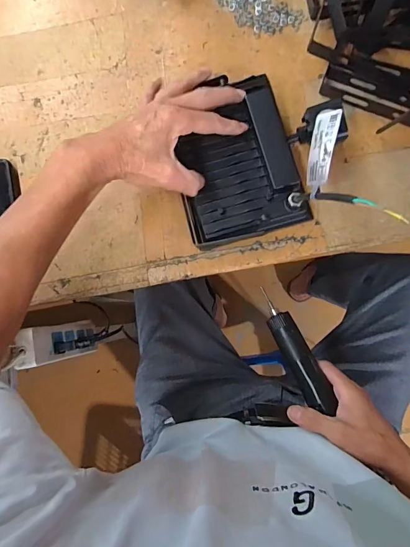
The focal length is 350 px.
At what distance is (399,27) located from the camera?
1.332ft

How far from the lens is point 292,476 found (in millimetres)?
334

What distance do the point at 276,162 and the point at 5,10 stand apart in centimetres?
41.0

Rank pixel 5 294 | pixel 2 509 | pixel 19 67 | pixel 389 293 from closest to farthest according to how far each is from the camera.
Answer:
pixel 2 509
pixel 5 294
pixel 19 67
pixel 389 293

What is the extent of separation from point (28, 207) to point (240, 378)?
1.410ft

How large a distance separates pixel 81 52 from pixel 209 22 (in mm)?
166

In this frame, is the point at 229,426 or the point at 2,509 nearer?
the point at 2,509

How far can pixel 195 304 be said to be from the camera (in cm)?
65.5

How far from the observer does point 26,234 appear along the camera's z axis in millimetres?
296

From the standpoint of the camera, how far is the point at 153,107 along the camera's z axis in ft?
1.099

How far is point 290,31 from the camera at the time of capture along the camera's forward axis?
42.4 centimetres

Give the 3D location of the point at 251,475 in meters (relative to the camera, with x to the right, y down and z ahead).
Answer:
(0.044, 0.191, 0.331)

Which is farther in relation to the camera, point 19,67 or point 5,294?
point 19,67

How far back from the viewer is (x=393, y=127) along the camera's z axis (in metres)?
0.389

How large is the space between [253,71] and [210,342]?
423mm

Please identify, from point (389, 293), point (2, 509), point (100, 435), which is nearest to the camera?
point (2, 509)

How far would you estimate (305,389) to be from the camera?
0.439m

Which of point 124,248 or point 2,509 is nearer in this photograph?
point 2,509

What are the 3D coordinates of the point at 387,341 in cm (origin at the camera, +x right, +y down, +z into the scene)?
(30.9, 11.5, 59.1)

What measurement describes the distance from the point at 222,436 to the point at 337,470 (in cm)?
12.9

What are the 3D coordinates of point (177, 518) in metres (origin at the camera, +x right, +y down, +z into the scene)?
(-0.019, 0.171, 0.243)

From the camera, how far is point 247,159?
0.385 metres

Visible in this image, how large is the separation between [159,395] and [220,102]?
447 mm
